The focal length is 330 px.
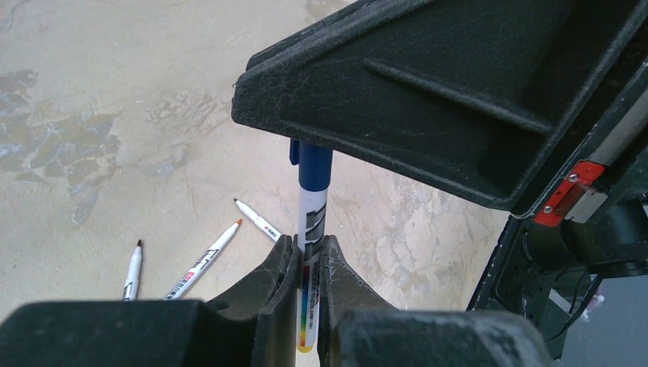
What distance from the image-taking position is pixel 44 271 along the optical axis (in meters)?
0.27

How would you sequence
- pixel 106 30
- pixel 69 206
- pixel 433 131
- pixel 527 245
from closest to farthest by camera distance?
pixel 433 131 → pixel 69 206 → pixel 106 30 → pixel 527 245

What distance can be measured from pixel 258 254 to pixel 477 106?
0.28 m

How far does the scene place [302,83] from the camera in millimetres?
86

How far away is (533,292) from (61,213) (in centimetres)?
52.4

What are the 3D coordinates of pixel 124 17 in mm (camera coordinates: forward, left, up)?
(383, 240, 200)

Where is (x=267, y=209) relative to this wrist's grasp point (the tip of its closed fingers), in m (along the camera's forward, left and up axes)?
(0.204, 0.058, -0.001)

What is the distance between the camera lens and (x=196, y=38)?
1.323 feet

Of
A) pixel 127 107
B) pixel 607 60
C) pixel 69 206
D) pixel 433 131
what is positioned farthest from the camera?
pixel 127 107

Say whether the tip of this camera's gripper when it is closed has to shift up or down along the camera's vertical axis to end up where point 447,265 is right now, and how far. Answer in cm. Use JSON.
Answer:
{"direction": "down", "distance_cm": 7.1}

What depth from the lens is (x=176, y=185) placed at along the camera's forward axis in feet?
1.09

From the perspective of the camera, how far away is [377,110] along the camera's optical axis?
0.295 feet

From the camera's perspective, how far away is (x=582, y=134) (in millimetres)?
76

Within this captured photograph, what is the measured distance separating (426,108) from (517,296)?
1.328 feet

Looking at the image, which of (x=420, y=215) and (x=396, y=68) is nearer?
(x=396, y=68)

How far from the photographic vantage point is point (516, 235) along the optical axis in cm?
43.2

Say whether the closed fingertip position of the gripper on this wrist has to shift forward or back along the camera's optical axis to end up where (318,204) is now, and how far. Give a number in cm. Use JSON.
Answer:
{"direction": "back", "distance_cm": 3.2}

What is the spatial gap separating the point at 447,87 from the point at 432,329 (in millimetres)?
70

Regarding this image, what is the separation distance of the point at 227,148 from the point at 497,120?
317 mm

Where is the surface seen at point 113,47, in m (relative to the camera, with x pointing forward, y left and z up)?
(0.365, 0.241, 0.156)

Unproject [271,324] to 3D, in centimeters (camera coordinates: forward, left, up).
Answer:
(5.5, 1.0, -2.3)

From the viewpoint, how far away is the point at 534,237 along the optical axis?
41.2 centimetres

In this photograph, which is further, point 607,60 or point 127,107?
point 127,107

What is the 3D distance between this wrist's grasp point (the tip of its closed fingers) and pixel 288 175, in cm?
23.3

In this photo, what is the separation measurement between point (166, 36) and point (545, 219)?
43.8cm

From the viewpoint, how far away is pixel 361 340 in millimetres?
31
